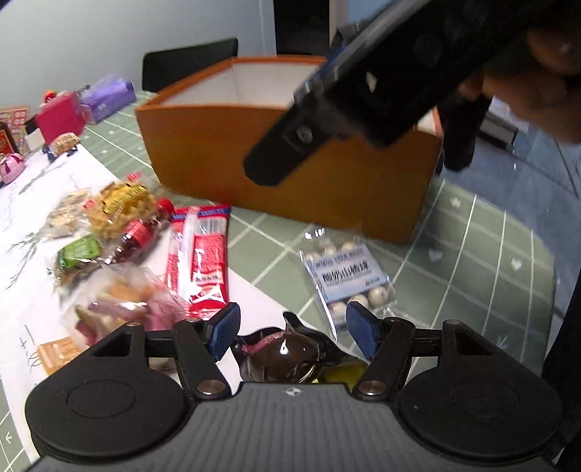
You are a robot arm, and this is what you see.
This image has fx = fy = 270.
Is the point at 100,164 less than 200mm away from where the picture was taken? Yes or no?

no

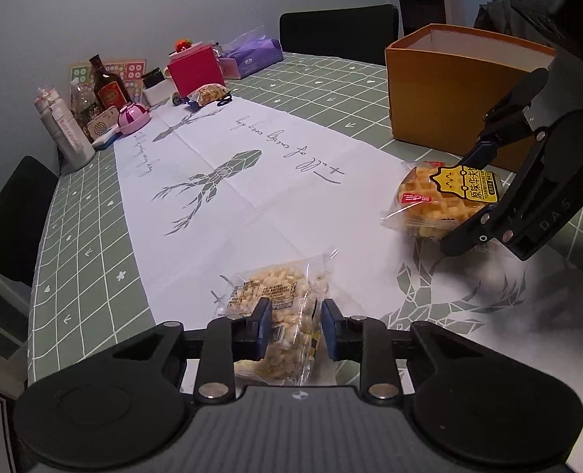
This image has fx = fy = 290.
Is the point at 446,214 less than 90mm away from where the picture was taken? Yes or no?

no

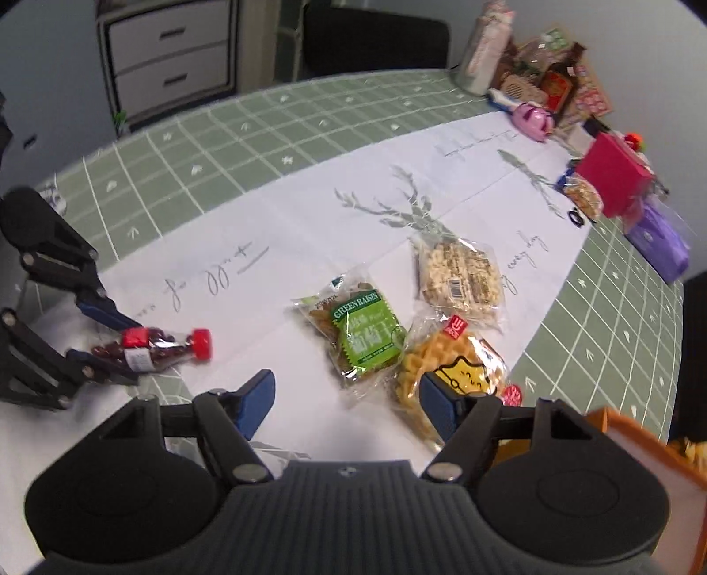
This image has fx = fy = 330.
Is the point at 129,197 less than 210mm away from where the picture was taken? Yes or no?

no

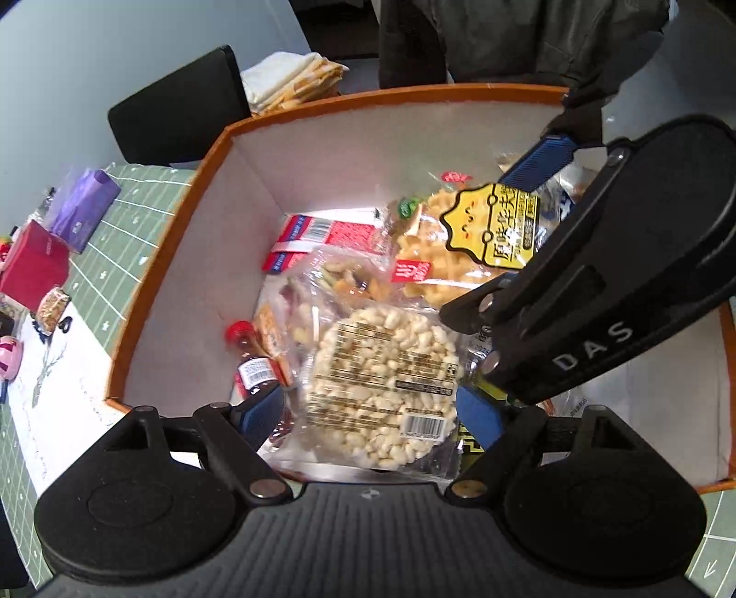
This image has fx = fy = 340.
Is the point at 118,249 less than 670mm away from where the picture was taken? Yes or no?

yes

